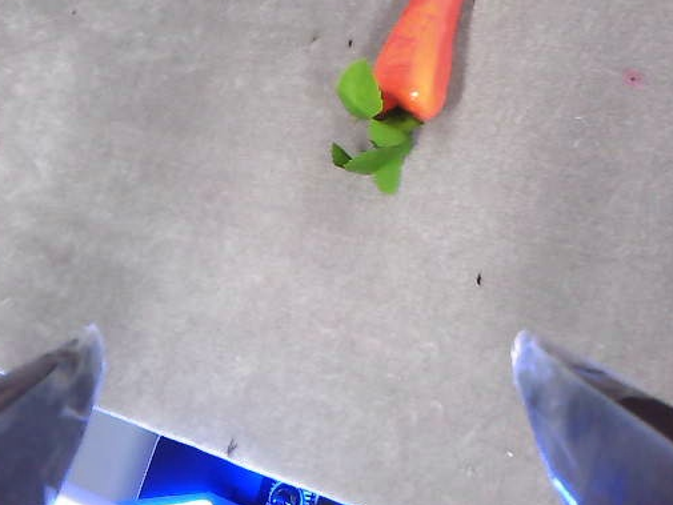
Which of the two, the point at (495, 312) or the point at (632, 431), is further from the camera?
Probably the point at (495, 312).

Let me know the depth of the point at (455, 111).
I'd say 344 millimetres.

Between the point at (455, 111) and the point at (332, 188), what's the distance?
Straight line: 83 millimetres.

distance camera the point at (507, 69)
Looks like 341 millimetres.

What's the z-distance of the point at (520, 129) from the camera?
332 millimetres, roughly.

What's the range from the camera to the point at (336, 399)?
The point at (336, 399) sits about 327 millimetres away.

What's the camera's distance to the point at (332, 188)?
Roughly 353 millimetres.

